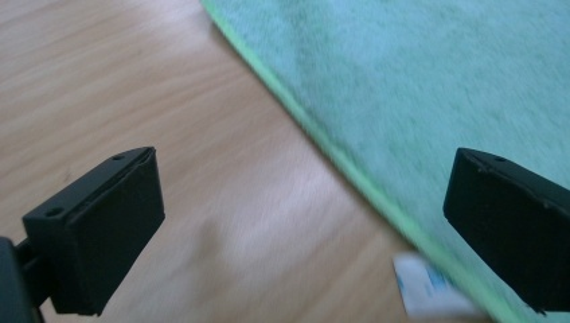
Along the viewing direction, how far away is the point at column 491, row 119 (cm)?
14.5 centimeters
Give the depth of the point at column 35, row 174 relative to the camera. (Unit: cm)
13.6 centimeters
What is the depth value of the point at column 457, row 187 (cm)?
8.2 centimeters
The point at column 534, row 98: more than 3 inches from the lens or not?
Yep
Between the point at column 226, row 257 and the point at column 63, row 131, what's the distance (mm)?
107 millimeters
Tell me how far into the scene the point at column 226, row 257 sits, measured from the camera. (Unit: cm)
11.9 centimeters
